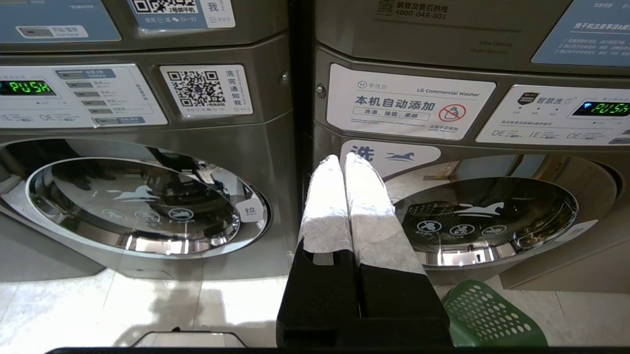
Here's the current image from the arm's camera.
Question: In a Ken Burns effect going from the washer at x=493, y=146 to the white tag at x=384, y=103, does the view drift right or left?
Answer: Left.

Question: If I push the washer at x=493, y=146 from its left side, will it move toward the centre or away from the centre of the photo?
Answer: Away from the centre.

